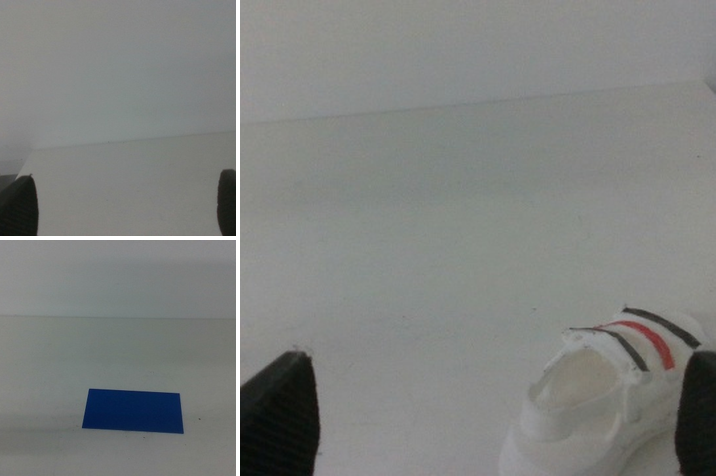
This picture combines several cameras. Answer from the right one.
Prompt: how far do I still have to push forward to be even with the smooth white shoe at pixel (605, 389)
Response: 106 millimeters

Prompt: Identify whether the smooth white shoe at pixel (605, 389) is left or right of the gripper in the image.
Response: right

